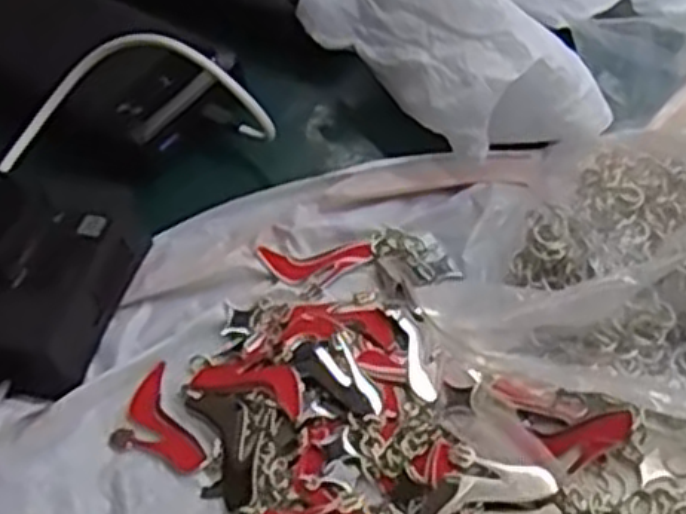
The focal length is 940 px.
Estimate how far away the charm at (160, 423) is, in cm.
33.3
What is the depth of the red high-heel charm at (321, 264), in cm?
37.9
